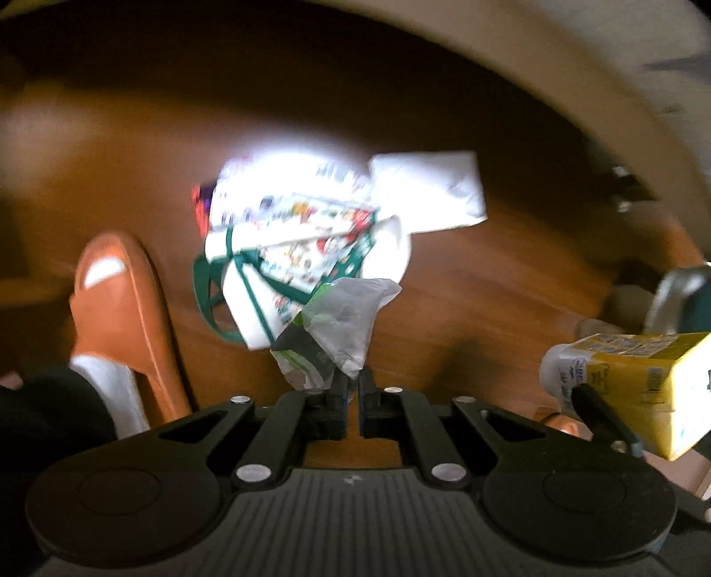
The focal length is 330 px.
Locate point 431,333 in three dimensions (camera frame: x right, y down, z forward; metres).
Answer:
(0.091, 0.043, 0.385)

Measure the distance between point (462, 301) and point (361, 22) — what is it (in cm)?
36.1

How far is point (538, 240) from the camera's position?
387 millimetres

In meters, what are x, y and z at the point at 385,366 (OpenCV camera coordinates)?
(0.037, 0.081, 0.384)

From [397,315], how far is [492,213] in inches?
6.63

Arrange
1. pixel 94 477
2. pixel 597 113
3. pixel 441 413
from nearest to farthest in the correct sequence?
pixel 94 477 < pixel 441 413 < pixel 597 113

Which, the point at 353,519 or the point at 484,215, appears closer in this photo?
the point at 353,519

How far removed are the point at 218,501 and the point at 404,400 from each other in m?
0.063

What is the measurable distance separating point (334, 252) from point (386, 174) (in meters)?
0.119

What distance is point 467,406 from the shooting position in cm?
8.8

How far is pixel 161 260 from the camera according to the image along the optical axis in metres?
0.321

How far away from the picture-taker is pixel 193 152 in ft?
0.997

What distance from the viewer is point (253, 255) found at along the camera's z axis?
0.903ft

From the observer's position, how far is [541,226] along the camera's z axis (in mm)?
384

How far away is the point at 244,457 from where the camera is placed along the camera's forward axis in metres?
0.064

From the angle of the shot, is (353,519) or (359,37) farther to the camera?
(359,37)

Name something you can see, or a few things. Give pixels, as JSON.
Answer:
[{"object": "plastic wrapper", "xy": [342, 323]}]

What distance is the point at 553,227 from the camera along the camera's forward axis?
0.387 m
